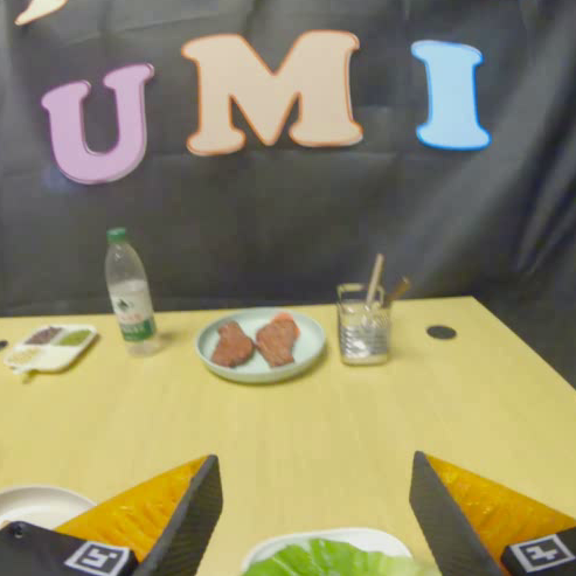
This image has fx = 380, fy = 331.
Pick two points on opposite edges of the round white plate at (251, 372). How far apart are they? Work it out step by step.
Physical size: about 21.2 cm
Edges: (196, 345), (324, 345)
Apparent size = 324 - 196 = 128 px
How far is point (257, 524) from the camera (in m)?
0.311
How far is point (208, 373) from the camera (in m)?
0.568
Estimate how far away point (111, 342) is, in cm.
65.0
